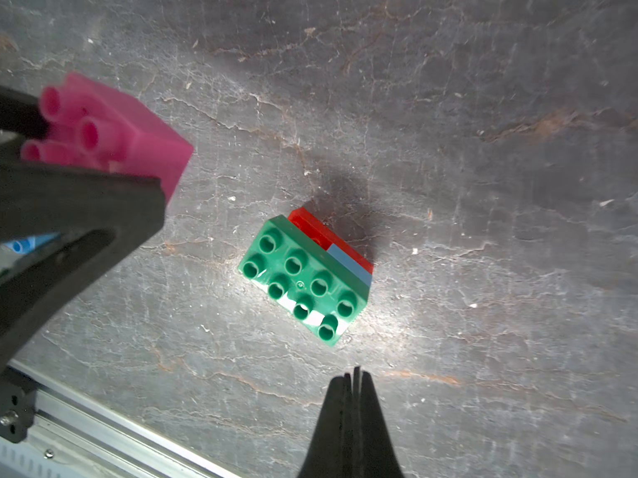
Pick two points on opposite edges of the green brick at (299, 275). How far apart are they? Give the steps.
Physical span ≈ 6.1 cm
Endpoints: (255, 239), (353, 320)
Span in pixels = √((353 − 255)² + (320 − 239)²) = 127 px
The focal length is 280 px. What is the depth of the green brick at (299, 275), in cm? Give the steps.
Depth = focal length × physical span / span in pixels = 280 × 6.1 / 127 = 13.4 cm
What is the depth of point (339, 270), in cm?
14.6
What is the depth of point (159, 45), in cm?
18.6
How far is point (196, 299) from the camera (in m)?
0.22
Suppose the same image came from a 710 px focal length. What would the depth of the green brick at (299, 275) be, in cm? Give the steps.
Depth = focal length × physical span / span in pixels = 710 × 6.1 / 127 = 34.1 cm
